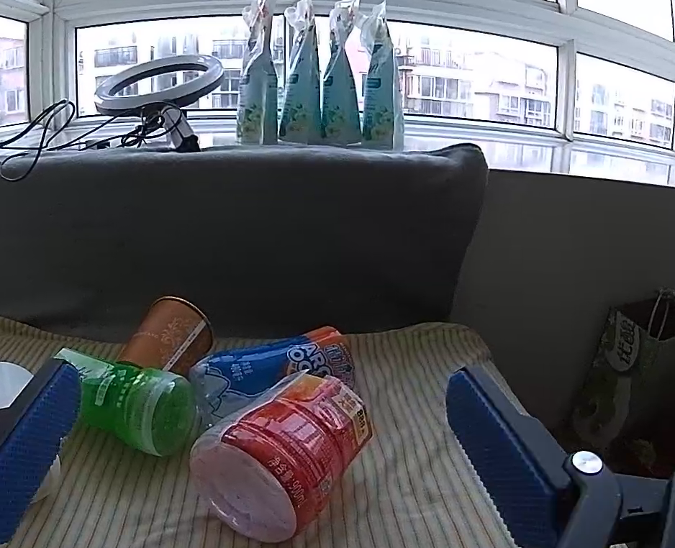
- Between point (x=440, y=503) and point (x=514, y=498), which is nearer the lens?
- Point (x=514, y=498).
- Between point (x=423, y=108) and point (x=351, y=545), which is nearer the lens?
- Point (x=351, y=545).
- Between point (x=269, y=495) and point (x=87, y=1), which is nearer the lens?
- Point (x=269, y=495).
- From this vantage point, how far off is point (x=594, y=280)?
- Roughly 56.9 centimetres.
- need distance point (x=440, y=503) to point (x=514, y=498)
- Roughly 22.8 centimetres.
- Now find how far point (x=423, y=108) is from point (x=87, y=1).
- Roughly 102.3 centimetres.
